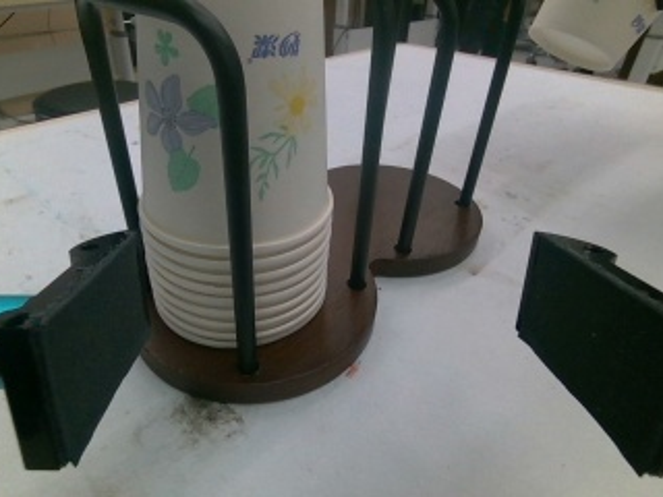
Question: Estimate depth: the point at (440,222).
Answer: It's 25.0 cm away.

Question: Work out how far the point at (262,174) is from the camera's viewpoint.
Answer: 13.2 cm or so.

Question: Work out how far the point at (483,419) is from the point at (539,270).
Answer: About 8.2 cm apart.

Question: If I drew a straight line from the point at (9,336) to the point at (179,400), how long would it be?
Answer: Just about 10.7 cm.

